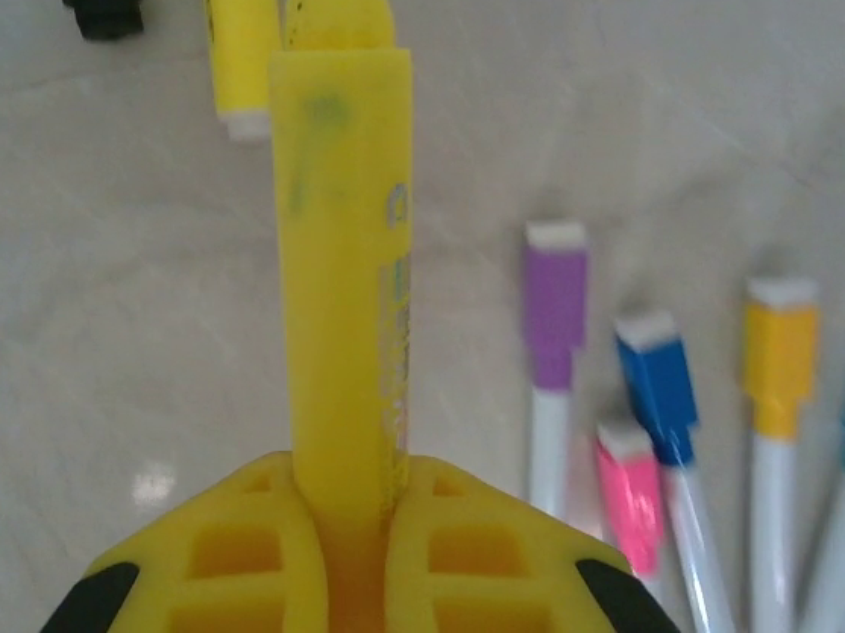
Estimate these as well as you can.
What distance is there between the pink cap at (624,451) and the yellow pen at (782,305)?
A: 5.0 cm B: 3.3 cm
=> A
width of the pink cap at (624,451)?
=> 1.3 cm
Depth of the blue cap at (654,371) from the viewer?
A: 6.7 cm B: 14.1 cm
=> B
